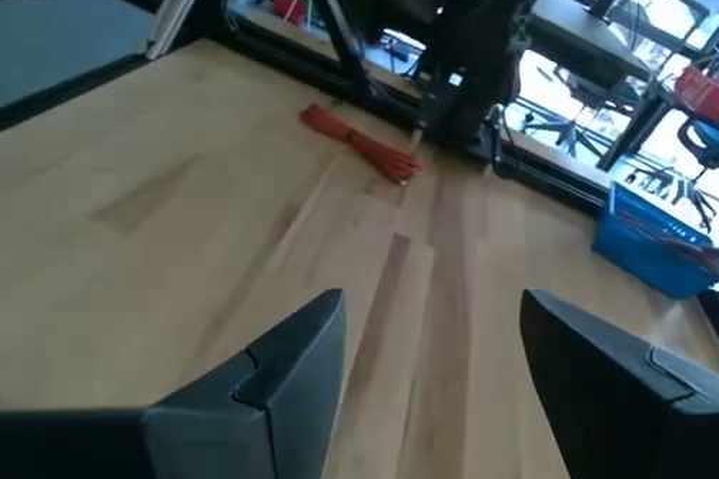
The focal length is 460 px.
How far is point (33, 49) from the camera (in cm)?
179.0
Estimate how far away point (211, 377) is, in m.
0.065
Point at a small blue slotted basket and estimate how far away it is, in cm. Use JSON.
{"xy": [626, 245], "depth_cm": 56.4}
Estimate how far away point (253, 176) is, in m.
0.434
